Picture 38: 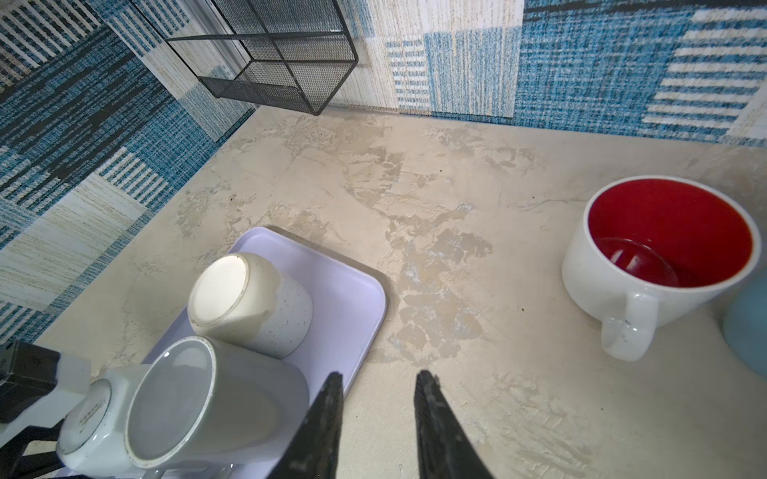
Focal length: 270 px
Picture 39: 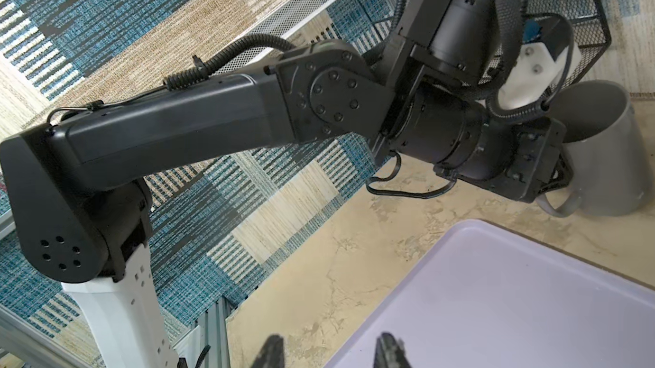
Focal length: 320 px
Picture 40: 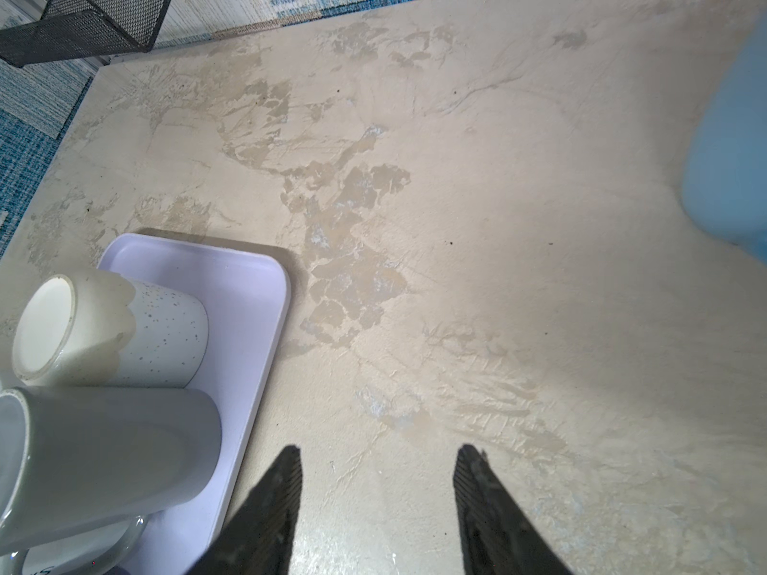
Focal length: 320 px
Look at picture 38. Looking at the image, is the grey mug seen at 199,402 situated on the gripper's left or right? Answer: left
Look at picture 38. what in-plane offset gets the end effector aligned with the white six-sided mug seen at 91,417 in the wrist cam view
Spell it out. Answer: left twenty-one centimetres; down twelve centimetres
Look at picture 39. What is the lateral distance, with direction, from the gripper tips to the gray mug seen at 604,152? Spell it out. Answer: right twenty-six centimetres
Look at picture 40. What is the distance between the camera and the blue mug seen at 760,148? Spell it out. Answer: twelve centimetres
